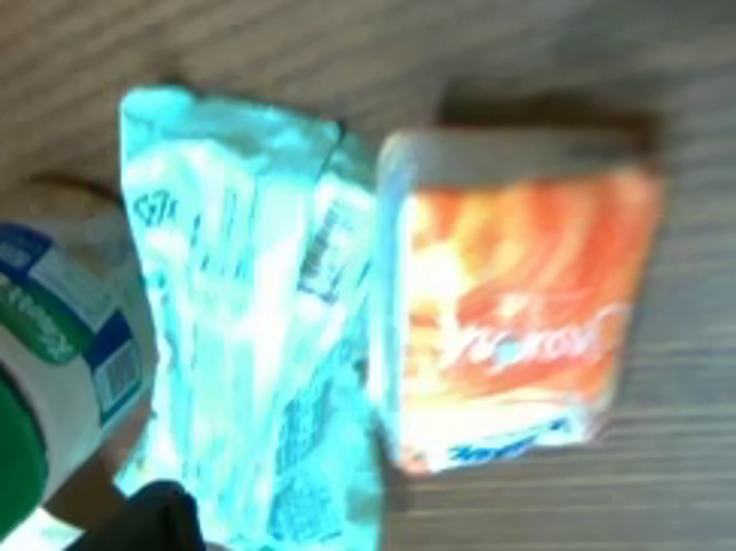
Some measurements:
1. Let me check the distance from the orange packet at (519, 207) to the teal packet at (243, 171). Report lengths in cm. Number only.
7.4
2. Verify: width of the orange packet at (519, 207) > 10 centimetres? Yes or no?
no
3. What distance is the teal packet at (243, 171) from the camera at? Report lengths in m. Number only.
0.225
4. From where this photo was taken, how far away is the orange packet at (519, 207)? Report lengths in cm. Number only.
18.5
